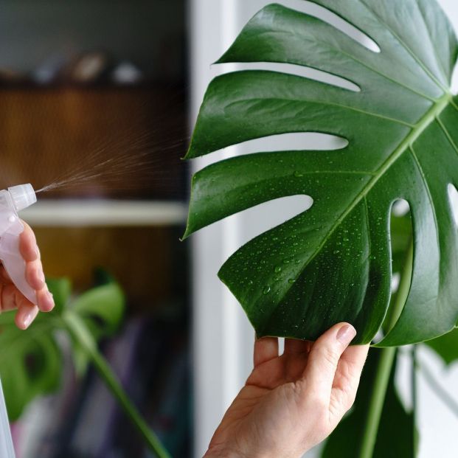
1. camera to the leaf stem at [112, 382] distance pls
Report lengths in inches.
It's 44 inches away.
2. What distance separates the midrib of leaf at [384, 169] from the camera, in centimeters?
Maybe 89 centimeters.
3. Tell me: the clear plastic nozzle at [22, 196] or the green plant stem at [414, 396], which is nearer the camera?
The clear plastic nozzle is closer to the camera.
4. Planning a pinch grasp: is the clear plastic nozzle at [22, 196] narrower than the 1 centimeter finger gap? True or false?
False.
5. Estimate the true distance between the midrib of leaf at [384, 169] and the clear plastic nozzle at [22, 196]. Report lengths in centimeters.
Estimated: 34 centimeters.
